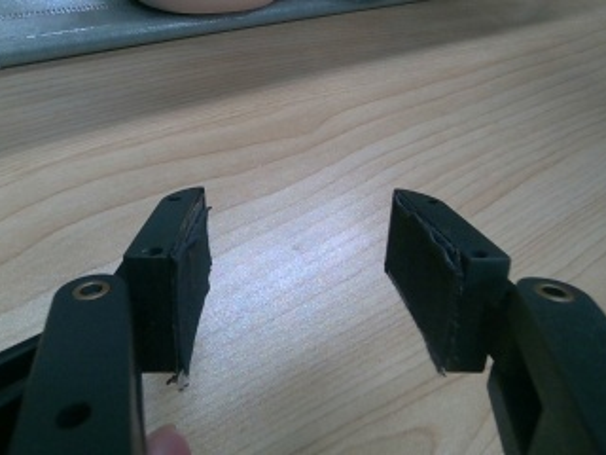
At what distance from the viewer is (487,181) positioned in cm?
20.7

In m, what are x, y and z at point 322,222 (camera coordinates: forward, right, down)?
(0.164, 0.007, -0.002)

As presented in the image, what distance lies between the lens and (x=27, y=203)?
5.14 inches

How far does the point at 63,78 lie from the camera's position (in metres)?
0.16

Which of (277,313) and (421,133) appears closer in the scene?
(277,313)

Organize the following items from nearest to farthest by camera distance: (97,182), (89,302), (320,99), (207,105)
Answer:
(89,302)
(97,182)
(207,105)
(320,99)

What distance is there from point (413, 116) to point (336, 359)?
13.9 cm

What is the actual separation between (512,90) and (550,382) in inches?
9.71

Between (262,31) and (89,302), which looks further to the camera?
(262,31)

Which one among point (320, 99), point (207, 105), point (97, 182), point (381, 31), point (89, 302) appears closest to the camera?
point (89, 302)

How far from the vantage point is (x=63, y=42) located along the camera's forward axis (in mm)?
165

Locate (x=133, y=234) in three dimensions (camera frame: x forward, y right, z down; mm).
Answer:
(137, -58, 2)

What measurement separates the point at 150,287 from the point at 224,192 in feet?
0.28

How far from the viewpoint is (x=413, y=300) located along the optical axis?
0.10 metres

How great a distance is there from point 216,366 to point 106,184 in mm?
76

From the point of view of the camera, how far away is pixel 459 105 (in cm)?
23.6

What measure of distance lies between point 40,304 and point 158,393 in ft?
0.15

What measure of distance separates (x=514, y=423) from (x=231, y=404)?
7.6 cm

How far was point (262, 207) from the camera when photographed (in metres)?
0.16

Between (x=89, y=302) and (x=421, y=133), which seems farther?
(x=421, y=133)

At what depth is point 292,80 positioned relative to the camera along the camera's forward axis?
20.6cm

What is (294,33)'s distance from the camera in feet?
0.75

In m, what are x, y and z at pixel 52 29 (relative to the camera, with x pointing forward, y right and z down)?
(0.169, -0.109, -0.086)
